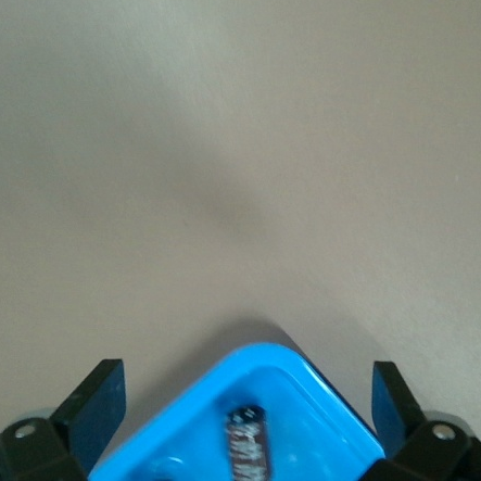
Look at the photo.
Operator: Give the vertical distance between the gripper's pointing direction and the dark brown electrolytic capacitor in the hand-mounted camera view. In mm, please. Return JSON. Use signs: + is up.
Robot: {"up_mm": -72}
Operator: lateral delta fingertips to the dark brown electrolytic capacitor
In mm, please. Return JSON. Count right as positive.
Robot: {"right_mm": -8}
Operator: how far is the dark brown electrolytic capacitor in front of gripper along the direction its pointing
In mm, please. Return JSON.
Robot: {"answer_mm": 92}
